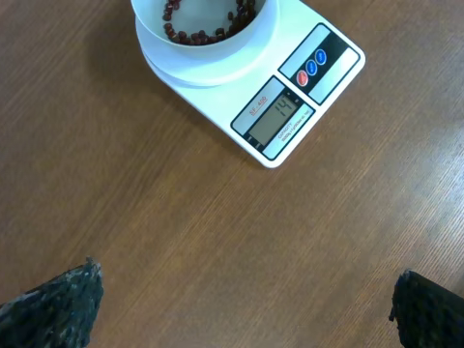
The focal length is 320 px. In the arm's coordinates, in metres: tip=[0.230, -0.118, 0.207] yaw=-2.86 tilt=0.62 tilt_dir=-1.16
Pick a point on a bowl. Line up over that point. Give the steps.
Bowl: pixel (201, 14)
Spot straight below the gripper: (270, 245)
Error right in the image ≈ -0.067 m
Error up in the image ≈ 0.220 m
Image right, in the arm's axes = (cos(yaw), sin(yaw)) = (cos(-2.86), sin(-2.86)) = (-0.961, -0.278)
Image up, in the arm's axes = (-sin(yaw), cos(yaw)) = (0.278, -0.961)
Move = error right · image right + error up · image up = -0.067 · (-0.961, -0.278) + 0.220 · (0.278, -0.961) = (0.126, -0.193) m
Goal = tip + move = (0.230, -0.118) + (0.126, -0.193) = (0.356, -0.311) m
Length of the move = √(0.126² + (-0.193)²) = 0.230 m
Lined up already (within 0.02 m)? 0.230 ≥ 0.02, so no
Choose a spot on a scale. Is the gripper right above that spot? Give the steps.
Scale: pixel (264, 91)
Spot straight below the gripper: (270, 245)
Error right in the image ≈ -0.007 m
Error up in the image ≈ 0.150 m
Image right, in the arm's axes = (cos(yaw), sin(yaw)) = (cos(-2.86), sin(-2.86)) = (-0.961, -0.278)
Image up, in the arm's axes = (-sin(yaw), cos(yaw)) = (0.278, -0.961)
Move = error right · image right + error up · image up = -0.007 · (-0.961, -0.278) + 0.150 · (0.278, -0.961) = (0.048, -0.142) m
Goal = tip + move = (0.230, -0.118) + (0.048, -0.142) = (0.278, -0.260) m
Length of the move = √(0.048² + (-0.142)²) = 0.150 m
Lined up (within 0.02 m)? 0.150 ≥ 0.02, so no
